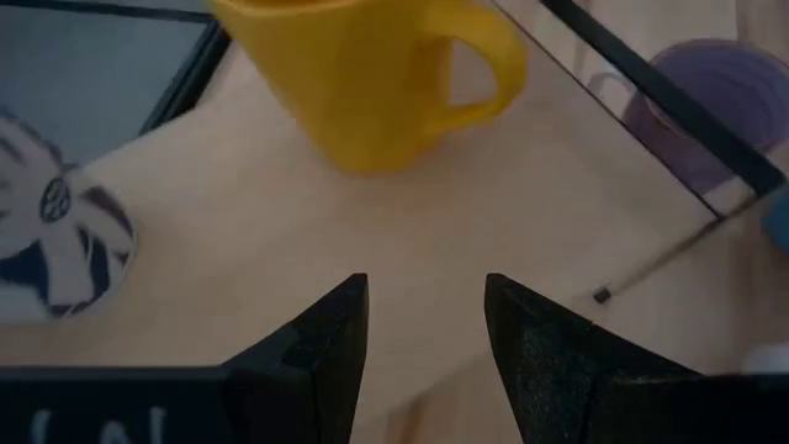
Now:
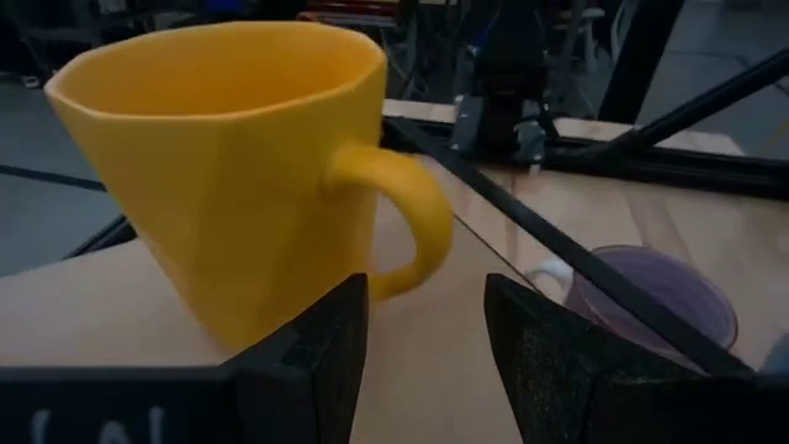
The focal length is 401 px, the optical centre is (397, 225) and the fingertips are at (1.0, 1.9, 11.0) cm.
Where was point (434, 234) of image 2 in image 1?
[511, 79]
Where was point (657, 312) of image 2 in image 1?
[711, 131]
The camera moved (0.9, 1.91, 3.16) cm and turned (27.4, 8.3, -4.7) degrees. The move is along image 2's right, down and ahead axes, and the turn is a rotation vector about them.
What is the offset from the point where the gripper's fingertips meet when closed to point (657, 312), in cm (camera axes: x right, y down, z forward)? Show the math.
Match in image 1: (711, 131)
Lens distortion: small, but the parallax is too slight for a reliable depth
Depth by eye ~ 12.6 cm
Right of the camera = (x - centre x) * depth / focal length = (657 - 397) * 12.6 / 401 = 8.2 cm
Down from the camera = (y - centre y) * depth / focal length = (312 - 225) * 12.6 / 401 = 2.7 cm
From the fingertips = (right, down, depth) - fingertips = (8.2, 2.7, 12.6) - (1.0, 1.9, 11.0) = (7.2, 0.8, 1.6) cm
Between the fingers? no
